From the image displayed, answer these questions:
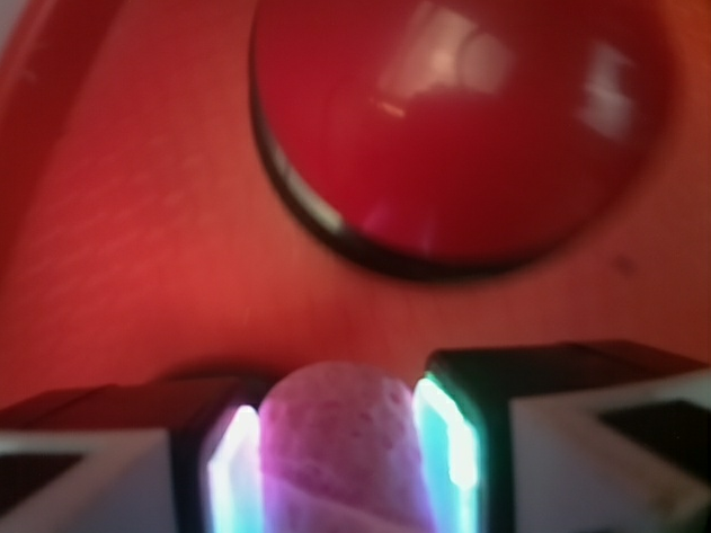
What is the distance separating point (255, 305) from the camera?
0.101 m

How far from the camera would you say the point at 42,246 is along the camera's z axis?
0.340 ft

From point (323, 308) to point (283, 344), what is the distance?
15 millimetres

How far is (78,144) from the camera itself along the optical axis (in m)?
0.099

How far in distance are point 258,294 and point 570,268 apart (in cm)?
8.1

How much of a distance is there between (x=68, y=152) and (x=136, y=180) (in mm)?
24

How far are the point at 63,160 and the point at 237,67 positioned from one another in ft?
0.192

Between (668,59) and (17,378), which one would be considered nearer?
(668,59)

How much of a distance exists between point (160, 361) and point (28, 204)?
2.41 inches

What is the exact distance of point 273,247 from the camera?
9.8cm

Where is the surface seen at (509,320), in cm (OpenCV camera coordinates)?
(4.0, 1.4, 9.7)

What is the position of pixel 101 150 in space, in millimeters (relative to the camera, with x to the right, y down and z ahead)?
(-71, -33, 98)

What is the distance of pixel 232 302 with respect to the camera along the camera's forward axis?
101 millimetres

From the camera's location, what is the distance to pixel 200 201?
98 mm

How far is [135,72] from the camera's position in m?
0.095

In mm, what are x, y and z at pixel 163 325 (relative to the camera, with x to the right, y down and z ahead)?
(-55, 17, 104)

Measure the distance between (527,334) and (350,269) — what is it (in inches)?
1.92

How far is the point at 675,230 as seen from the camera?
91mm

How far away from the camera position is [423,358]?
99 mm
